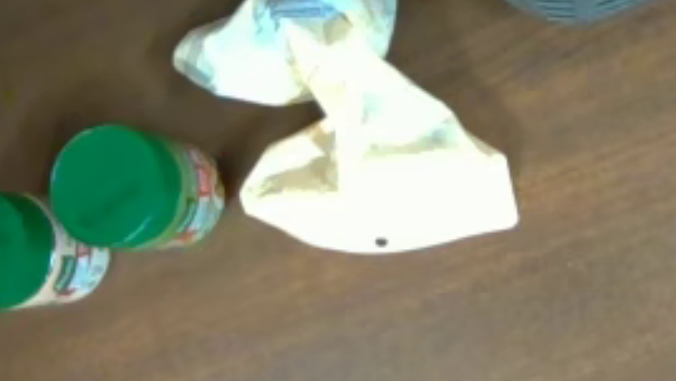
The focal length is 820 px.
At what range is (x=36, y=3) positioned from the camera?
0.578 meters

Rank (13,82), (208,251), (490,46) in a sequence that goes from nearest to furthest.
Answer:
(490,46) → (208,251) → (13,82)

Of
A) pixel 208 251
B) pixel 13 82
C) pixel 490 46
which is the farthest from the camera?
pixel 13 82

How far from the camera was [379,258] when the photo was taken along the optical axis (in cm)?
48.8

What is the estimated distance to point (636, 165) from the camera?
17.46 inches

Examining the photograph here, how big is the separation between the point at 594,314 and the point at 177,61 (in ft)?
0.919

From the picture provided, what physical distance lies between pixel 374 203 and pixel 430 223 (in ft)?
0.126

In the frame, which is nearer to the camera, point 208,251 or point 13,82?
point 208,251

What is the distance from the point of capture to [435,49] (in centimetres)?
48.5

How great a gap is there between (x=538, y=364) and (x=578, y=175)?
10.8 centimetres

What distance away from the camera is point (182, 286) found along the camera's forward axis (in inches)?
20.74

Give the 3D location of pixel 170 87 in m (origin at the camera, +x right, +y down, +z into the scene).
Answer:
(-0.106, -0.067, 0.540)

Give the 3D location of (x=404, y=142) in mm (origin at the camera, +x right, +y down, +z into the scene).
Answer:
(37, -26, 440)

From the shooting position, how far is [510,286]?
0.462 m

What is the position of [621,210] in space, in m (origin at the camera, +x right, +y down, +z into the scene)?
(0.159, 0.011, 0.444)

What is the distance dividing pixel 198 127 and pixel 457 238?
0.181m

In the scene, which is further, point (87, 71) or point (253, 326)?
point (87, 71)

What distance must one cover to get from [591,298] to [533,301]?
0.032 meters

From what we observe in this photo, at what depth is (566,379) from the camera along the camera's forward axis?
0.449 m

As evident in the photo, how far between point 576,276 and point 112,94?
12.52 inches

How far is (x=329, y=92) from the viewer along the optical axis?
44.2cm

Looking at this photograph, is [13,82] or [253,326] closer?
[253,326]

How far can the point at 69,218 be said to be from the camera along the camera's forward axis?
17.97 inches
